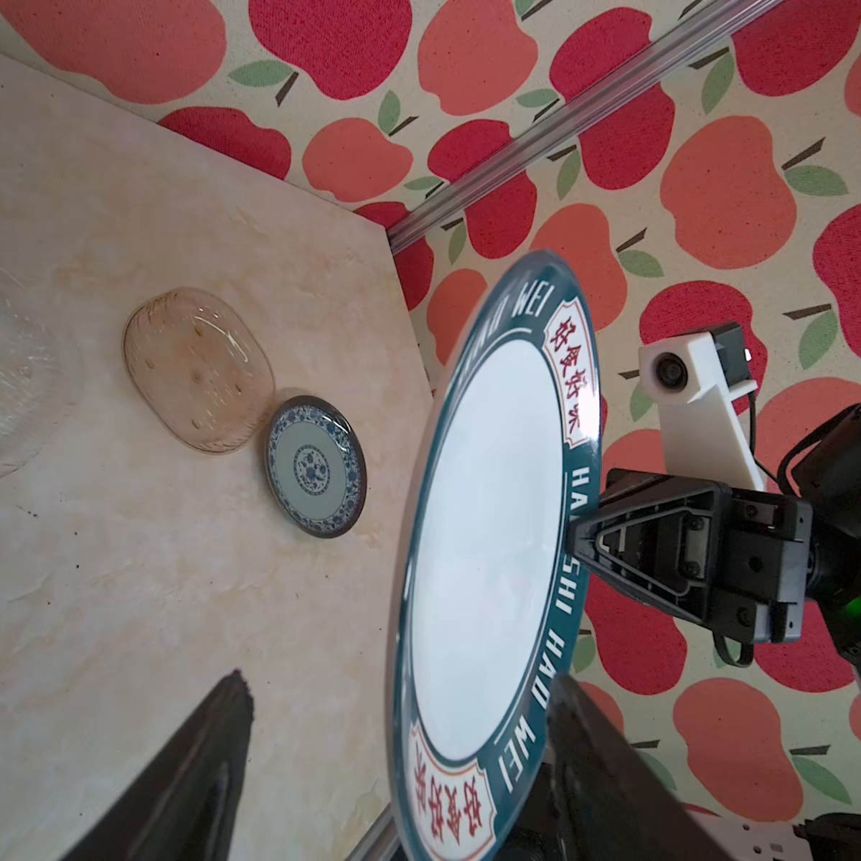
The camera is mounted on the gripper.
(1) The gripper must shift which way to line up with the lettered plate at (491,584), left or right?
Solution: right
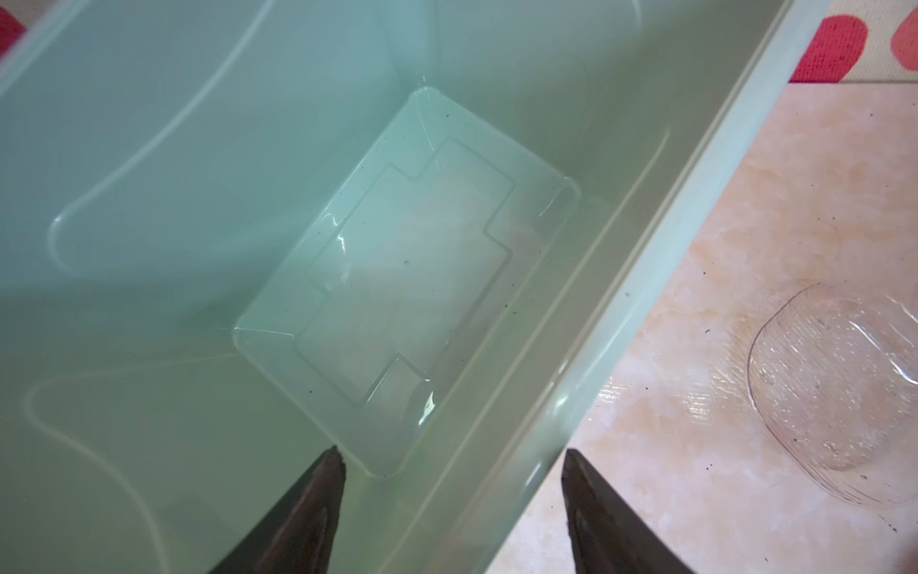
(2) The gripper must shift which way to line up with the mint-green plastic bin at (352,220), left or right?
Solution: left
